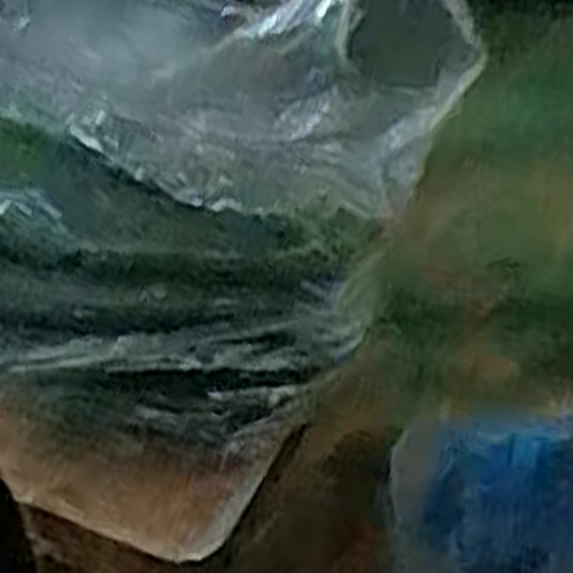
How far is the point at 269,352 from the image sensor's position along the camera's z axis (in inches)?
29.98

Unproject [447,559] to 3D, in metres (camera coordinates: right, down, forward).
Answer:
(0.107, 0.182, 0.808)

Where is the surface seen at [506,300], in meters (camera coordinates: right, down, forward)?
(0.219, 0.013, 1.188)

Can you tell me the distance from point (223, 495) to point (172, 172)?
22.6 cm

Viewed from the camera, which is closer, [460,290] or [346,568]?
[346,568]

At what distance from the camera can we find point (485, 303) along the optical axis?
119.0 cm

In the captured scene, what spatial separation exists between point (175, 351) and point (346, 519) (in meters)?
0.185

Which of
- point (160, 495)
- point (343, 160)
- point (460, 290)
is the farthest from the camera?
point (460, 290)

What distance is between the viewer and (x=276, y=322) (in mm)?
748

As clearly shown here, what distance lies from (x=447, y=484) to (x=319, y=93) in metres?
0.283

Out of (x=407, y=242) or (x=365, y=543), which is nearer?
(x=365, y=543)

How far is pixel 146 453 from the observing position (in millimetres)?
784

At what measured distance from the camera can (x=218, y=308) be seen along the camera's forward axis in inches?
29.04

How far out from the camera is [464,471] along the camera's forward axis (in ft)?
2.599

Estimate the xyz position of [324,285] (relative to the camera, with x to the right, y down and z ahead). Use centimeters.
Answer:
(2.3, -0.1, 73.9)

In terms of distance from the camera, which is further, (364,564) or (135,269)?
(364,564)

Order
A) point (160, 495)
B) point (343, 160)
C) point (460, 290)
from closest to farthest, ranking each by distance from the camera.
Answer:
point (343, 160) < point (160, 495) < point (460, 290)

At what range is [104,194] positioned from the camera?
29.00 inches

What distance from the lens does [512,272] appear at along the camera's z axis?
1.193 m

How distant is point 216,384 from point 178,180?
0.463 feet

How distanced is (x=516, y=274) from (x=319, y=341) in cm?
47.1

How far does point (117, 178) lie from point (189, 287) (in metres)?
0.082

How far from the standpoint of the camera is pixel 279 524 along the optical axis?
2.806 ft
